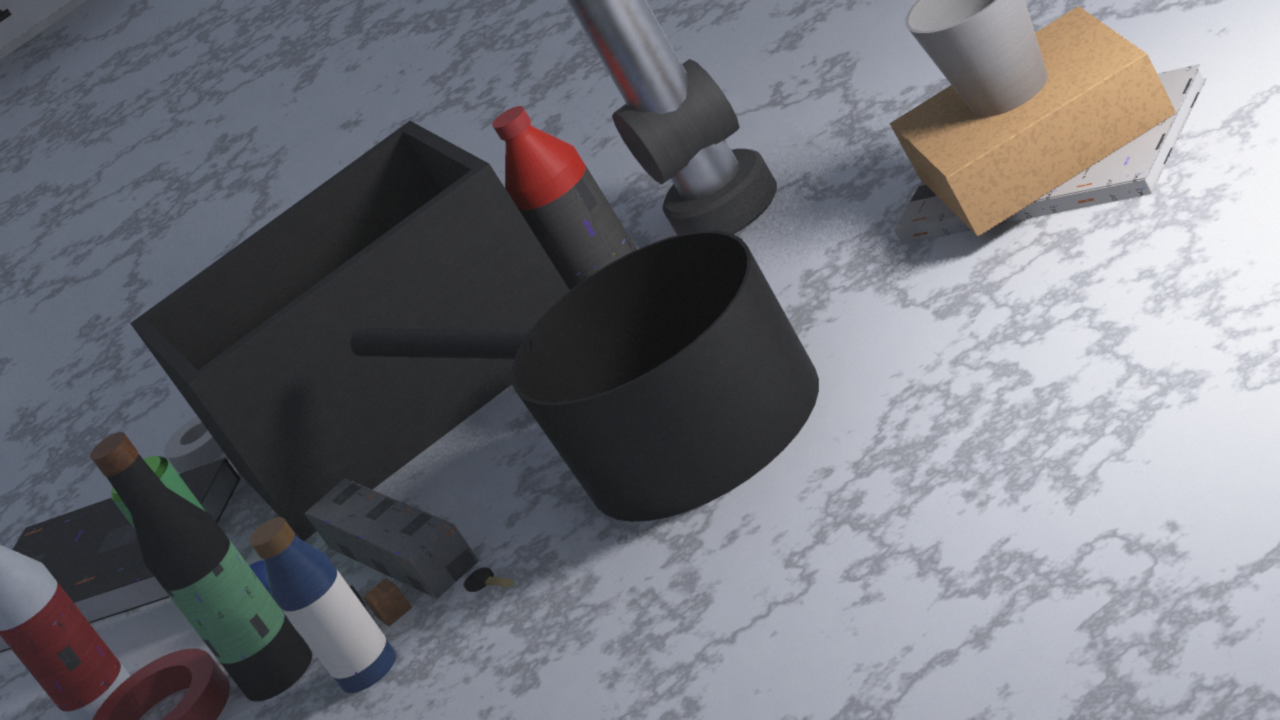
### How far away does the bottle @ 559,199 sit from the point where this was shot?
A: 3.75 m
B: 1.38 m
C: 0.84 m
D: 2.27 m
D

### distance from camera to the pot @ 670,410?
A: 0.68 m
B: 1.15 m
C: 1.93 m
C

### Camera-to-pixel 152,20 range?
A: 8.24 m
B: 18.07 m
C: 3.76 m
C

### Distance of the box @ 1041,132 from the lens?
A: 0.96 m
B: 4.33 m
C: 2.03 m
C

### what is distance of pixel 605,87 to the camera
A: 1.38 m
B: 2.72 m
B

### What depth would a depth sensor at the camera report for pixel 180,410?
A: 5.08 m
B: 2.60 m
B

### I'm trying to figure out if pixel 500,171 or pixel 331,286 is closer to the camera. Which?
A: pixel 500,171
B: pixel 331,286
B

